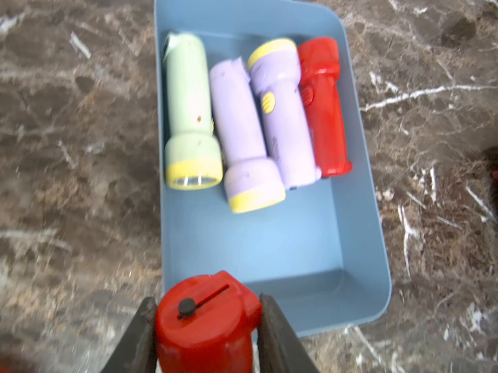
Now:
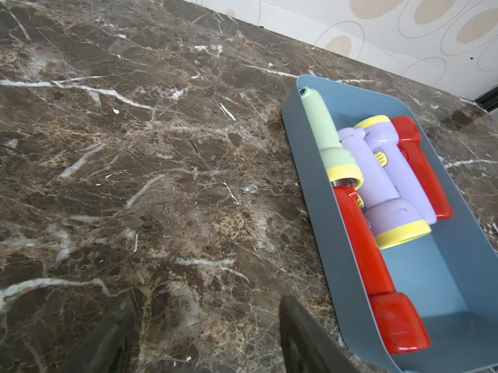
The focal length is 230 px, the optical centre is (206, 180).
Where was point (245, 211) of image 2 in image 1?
[81, 175]
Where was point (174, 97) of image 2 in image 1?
[2, 30]
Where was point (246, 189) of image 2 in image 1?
[88, 149]
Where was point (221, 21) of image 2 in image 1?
out of view
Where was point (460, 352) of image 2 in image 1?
[298, 312]
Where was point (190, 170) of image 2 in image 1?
[13, 130]
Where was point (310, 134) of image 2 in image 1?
[159, 77]
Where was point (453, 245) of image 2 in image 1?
[346, 202]
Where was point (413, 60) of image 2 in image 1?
out of view
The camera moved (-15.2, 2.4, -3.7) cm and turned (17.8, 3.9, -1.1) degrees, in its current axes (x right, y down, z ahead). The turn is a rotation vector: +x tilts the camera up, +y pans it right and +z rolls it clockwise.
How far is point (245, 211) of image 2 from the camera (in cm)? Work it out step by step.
Same point in image 1: (81, 175)
Lens distortion: small
Corrected for the turn = (81, 175) rotated by (-17.8, -3.9, 1.1) degrees = (53, 247)
Shift in x = 53 - 245 = -192 px
Pixels from centre = 53 - 206 = -153 px
Depth = (focal length * move right - pixels from centre * move ahead) / shift = (230 * (-15.2) - (-153) * (-3.7)) / (-192) = (-3496 - 566.1) / (-192) = -4062.1 / (-192) = 21.2 cm
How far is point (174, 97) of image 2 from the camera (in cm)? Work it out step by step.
Same point in image 1: (2, 30)
Lens distortion: small, but non-square pixels can throw off triangulation
Depth by eye ~ 24.7 cm
